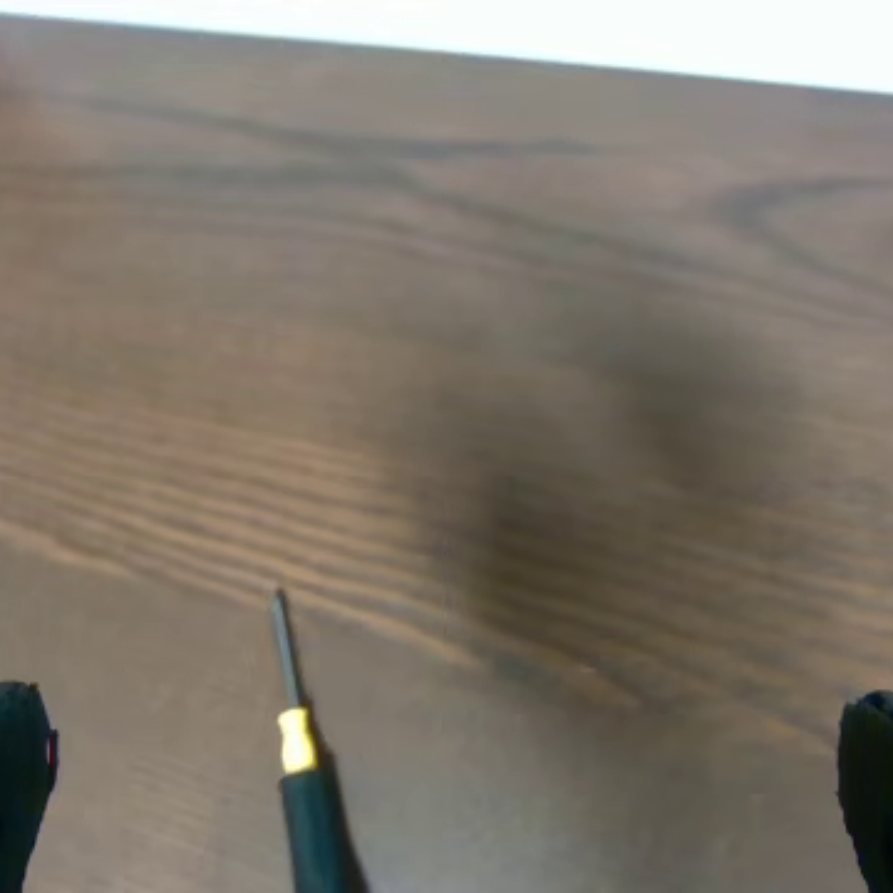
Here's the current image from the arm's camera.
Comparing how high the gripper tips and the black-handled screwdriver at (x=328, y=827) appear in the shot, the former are higher.
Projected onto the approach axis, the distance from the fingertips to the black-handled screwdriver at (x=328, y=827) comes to 5.0 inches.
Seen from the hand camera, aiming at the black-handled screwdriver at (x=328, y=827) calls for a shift down.
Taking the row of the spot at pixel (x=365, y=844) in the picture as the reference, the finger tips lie above it.
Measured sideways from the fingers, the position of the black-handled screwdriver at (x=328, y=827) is 1.6 inches left.
